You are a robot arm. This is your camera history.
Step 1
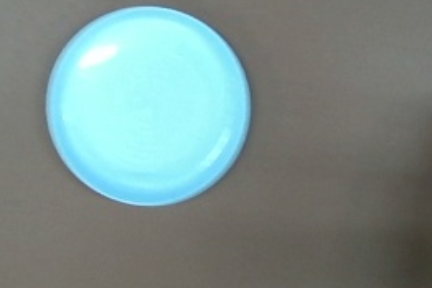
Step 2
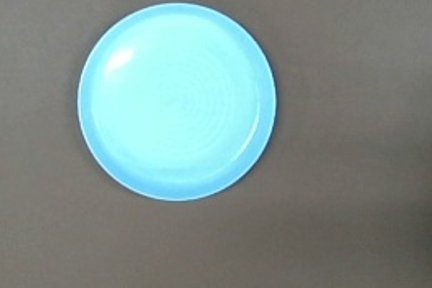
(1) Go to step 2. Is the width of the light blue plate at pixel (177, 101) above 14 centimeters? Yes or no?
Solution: yes
